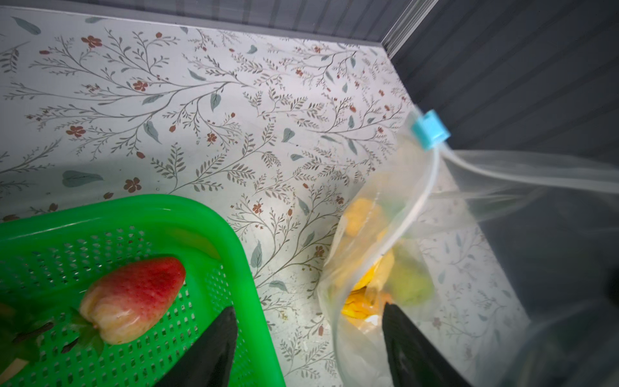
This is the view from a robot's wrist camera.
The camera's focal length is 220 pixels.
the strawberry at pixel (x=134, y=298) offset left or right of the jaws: 14.1 cm to the left
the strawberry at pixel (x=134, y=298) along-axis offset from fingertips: 6.2 cm
